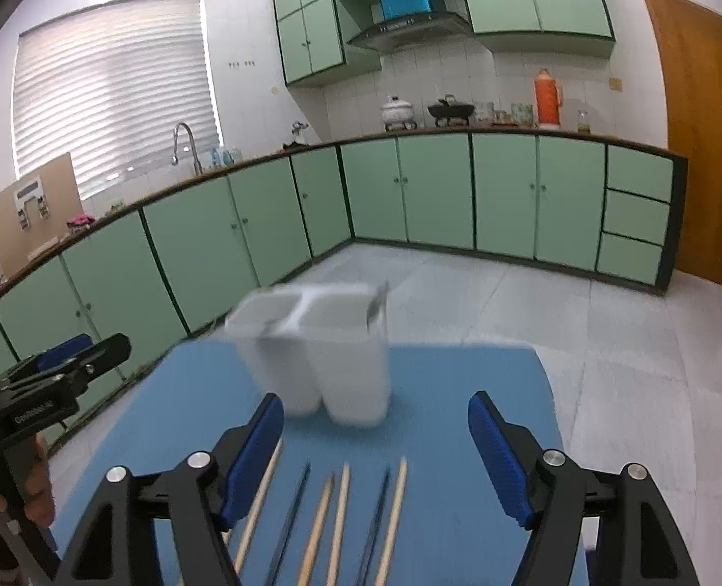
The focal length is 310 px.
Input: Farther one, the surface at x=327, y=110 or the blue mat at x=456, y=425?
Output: The surface at x=327, y=110
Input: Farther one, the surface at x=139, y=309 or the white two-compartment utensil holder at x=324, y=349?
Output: The surface at x=139, y=309
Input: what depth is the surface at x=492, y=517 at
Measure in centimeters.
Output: 19 centimeters
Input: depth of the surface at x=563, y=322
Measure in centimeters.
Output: 114 centimeters
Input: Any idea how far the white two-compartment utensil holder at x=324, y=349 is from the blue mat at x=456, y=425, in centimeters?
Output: 16 centimeters
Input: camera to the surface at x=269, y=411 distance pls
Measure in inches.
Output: 4 inches
